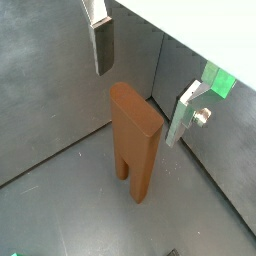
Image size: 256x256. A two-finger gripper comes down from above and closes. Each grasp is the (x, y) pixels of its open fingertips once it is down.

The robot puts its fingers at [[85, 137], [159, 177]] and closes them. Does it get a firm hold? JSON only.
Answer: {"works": false, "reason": "slips"}

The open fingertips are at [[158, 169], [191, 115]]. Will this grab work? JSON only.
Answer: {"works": false, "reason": "slips"}

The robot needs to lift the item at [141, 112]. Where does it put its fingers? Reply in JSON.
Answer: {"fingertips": [[99, 115], [167, 155]]}

